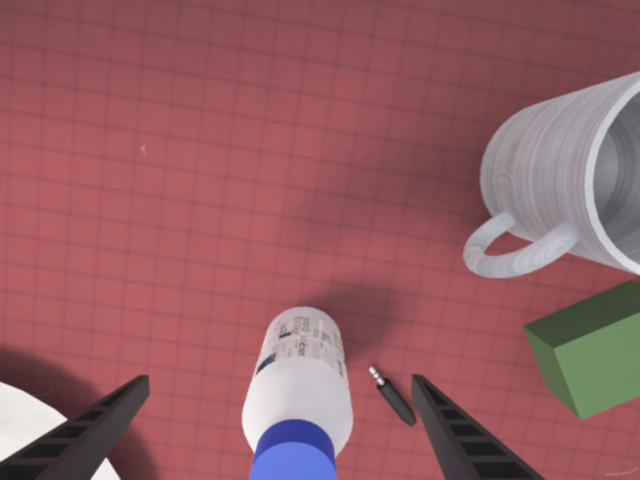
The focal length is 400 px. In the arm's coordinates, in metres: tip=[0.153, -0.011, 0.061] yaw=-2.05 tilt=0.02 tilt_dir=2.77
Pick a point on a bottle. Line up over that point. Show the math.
Bottle: at (298, 399)
Spot straight below the gripper: (296, 288)
Offset right in the picture ≈ 0.005 m
Offset up in the picture ≈ -0.018 m
Picture right, in the arm's axes = (cos(yaw), sin(yaw)) = (cos(-2.05), sin(-2.05)) = (-0.461, -0.887)
Picture up, in the arm's axes = (-sin(yaw), cos(yaw)) = (0.887, -0.461)
Move = offset right × picture right + offset up × picture up = 0.005 × (-0.461, -0.887) + (-0.018) × (0.887, -0.461) = (-0.018, 0.004) m
New position = tip + move = (0.153, -0.011) + (-0.018, 0.004) = (0.135, -0.007) m
Length of the move = √((-0.018)² + 0.004²) = 0.018 m
Lined up before moving (within 0.02 m)? 0.018 < 0.02, so yes
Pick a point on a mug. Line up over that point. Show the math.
Mug: at (557, 182)
Spot straight below the gripper: (296, 288)
Offset right in the picture ≈ 0.108 m
Offset up in the picture ≈ 0.066 m
Picture right, in the arm's axes = (cos(yaw), sin(yaw)) = (cos(-2.05), sin(-2.05)) = (-0.461, -0.887)
Picture up, in the arm's axes = (-sin(yaw), cos(yaw)) = (0.887, -0.461)
Move = offset right × picture right + offset up × picture up = 0.108 × (-0.461, -0.887) + 0.066 × (0.887, -0.461) = (0.009, -0.126) m
New position = tip + move = (0.153, -0.011) + (0.009, -0.126) = (0.162, -0.137) m
Length of the move = √(0.009² + (-0.126)²) = 0.126 m
Lined up before moving (within 0.02 m)? 0.126 ≥ 0.02, so no
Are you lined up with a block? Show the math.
Block: at (591, 350)
Spot straight below the gripper: (296, 288)
Offset right in the picture ≈ 0.162 m
Offset up in the picture ≈ -0.025 m
Picture right, in the arm's axes = (cos(yaw), sin(yaw)) = (cos(-2.05), sin(-2.05)) = (-0.461, -0.887)
Picture up, in the arm's axes = (-sin(yaw), cos(yaw)) = (0.887, -0.461)
Move = offset right × picture right + offset up × picture up = 0.162 × (-0.461, -0.887) + (-0.025) × (0.887, -0.461) = (-0.097, -0.132) m
New position = tip + move = (0.153, -0.011) + (-0.097, -0.132) = (0.056, -0.143) m
Length of the move = √((-0.097)² + (-0.132)²) = 0.164 m
Lined up (within 0.02 m)? 0.164 ≥ 0.02, so no
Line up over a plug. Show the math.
Plug: at (394, 398)
Spot straight below the gripper: (296, 288)
Offset right in the picture ≈ 0.060 m
Offset up in the picture ≈ -0.068 m
Picture right, in the arm's axes = (cos(yaw), sin(yaw)) = (cos(-2.05), sin(-2.05)) = (-0.461, -0.887)
Picture up, in the arm's axes = (-sin(yaw), cos(yaw)) = (0.887, -0.461)
Move = offset right × picture right + offset up × picture up = 0.060 × (-0.461, -0.887) + (-0.068) × (0.887, -0.461) = (-0.088, -0.022) m
New position = tip + move = (0.153, -0.011) + (-0.088, -0.022) = (0.065, -0.033) m
Length of the move = √((-0.088)² + (-0.022)²) = 0.091 m
Lined up before moving (within 0.02 m)? 0.091 ≥ 0.02, so no
